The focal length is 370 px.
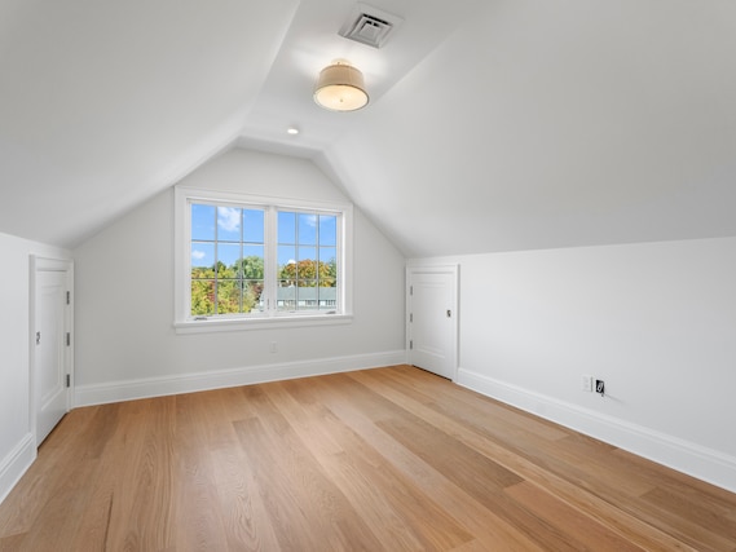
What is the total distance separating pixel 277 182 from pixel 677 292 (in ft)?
11.9

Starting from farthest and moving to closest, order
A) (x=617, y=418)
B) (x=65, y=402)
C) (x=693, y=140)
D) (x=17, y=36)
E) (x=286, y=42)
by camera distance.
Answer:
(x=65, y=402)
(x=617, y=418)
(x=286, y=42)
(x=693, y=140)
(x=17, y=36)

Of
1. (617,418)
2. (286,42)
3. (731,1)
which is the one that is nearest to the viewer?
(731,1)

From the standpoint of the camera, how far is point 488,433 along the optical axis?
9.04 ft

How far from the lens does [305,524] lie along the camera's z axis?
69.9 inches

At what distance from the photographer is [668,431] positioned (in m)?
2.33

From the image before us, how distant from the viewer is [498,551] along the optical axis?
1.59 metres

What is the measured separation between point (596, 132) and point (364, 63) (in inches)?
56.5

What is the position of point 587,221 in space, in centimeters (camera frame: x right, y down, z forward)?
(155, -38, 258)

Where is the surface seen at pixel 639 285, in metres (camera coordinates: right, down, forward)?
(1.85, 0.06, 2.49)

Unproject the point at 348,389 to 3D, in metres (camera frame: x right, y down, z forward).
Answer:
(-0.19, 1.16, 3.77)

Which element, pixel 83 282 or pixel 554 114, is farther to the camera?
pixel 83 282

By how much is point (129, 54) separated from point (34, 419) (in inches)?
92.2

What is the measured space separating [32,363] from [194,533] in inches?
60.1

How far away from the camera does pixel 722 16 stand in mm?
1359

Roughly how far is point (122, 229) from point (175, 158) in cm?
122

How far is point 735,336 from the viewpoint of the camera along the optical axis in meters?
2.07

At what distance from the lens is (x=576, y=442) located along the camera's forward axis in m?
2.61

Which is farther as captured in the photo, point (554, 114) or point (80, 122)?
point (554, 114)

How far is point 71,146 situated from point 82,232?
167 centimetres

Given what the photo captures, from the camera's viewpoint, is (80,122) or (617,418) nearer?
(80,122)

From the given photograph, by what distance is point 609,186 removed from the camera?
7.36 ft

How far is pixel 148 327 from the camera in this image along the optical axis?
353 centimetres
